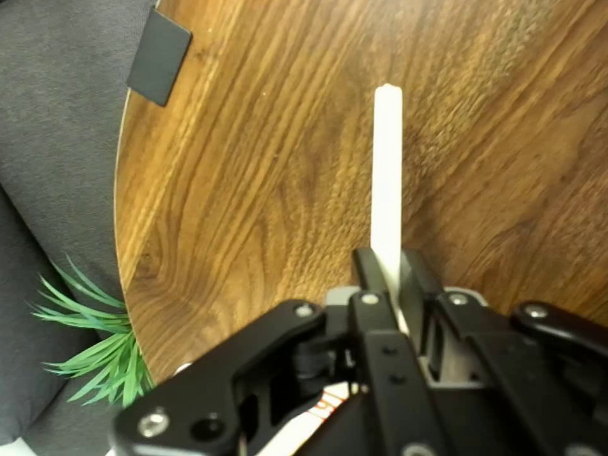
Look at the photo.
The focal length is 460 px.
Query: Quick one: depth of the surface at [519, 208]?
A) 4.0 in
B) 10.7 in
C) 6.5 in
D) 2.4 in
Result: B)
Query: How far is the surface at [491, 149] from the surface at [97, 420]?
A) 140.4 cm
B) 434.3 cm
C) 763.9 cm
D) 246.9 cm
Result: A)
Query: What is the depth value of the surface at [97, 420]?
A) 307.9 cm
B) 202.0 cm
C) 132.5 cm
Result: C)
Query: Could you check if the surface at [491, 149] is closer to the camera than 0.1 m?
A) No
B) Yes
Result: A)
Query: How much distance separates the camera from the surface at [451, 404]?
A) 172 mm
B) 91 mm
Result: B)
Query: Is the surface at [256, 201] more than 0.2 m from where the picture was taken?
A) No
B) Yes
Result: B)
